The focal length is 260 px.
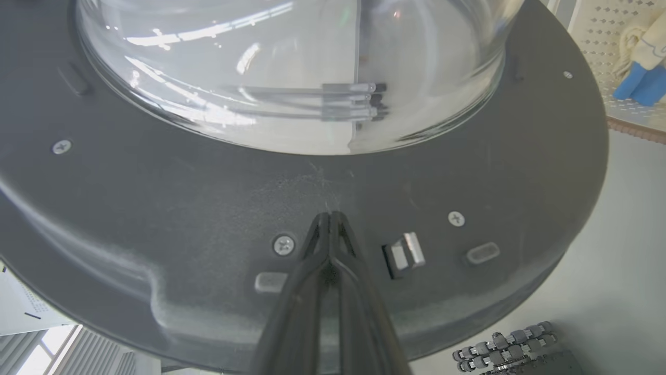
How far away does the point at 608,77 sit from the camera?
1.052 feet

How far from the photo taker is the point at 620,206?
1.212 ft

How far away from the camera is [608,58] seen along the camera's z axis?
315 millimetres

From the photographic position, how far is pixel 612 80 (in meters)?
0.318

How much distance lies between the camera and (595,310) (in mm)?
402

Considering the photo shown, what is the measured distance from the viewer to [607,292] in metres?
0.386

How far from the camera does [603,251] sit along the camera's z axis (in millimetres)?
392

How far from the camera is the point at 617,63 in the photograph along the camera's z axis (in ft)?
1.029

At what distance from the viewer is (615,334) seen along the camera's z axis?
37.3 centimetres
